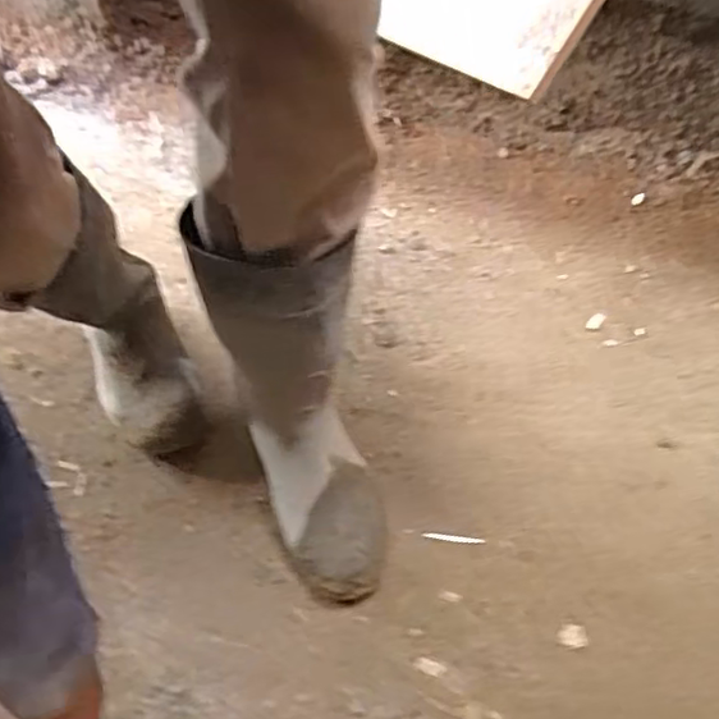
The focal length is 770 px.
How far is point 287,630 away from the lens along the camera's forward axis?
745 mm

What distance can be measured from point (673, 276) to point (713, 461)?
0.971 ft

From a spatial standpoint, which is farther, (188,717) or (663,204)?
(663,204)

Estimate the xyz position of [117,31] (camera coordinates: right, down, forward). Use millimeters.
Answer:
(-399, -546, 1401)

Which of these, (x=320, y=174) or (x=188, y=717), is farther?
(x=188, y=717)

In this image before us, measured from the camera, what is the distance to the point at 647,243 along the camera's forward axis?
1024 millimetres

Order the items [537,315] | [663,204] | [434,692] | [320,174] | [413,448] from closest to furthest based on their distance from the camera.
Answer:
[320,174]
[434,692]
[413,448]
[537,315]
[663,204]

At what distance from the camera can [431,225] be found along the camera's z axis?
1.103m

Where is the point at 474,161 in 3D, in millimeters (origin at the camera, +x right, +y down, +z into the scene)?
(178, -299, 1185)

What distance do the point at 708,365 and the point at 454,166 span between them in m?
0.500

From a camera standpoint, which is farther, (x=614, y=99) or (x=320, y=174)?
(x=614, y=99)

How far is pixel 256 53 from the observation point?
444 mm

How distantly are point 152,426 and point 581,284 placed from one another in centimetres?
56.4

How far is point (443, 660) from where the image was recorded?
0.701 metres

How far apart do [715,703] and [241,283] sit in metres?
0.553

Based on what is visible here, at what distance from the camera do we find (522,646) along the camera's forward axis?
70.1 centimetres

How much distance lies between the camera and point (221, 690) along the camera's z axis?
71.6cm

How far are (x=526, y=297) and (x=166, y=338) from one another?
44.4 cm

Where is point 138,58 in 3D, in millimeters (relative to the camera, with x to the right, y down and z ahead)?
(-362, -500, 1390)

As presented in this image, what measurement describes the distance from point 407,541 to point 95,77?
102.1 centimetres

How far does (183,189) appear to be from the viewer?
123.0 cm

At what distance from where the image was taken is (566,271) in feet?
3.315

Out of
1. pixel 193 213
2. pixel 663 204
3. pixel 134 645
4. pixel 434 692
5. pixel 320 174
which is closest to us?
pixel 320 174
